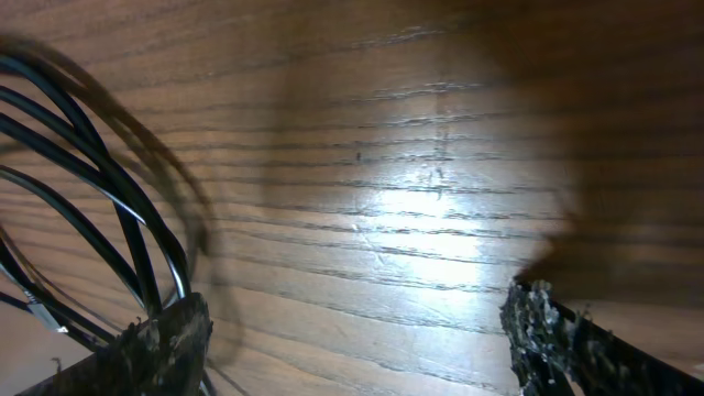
Please compare the spot at pixel (382, 147) and the spot at pixel (185, 277) and say which is nearer to the camera.
Answer: The spot at pixel (382, 147)
I'd like the distance from the camera to the spot at pixel (166, 57).
Answer: 94 millimetres
Identify whichever of the spot at pixel (272, 326) and the spot at pixel (536, 61) lies farther from the camera.
Answer: The spot at pixel (272, 326)
Determine the distance from the spot at pixel (696, 232) to the spot at pixel (299, 59).
Answer: 92 millimetres
Work out how far the spot at pixel (299, 59) is from the camera's viewpoint.
Answer: 82 millimetres
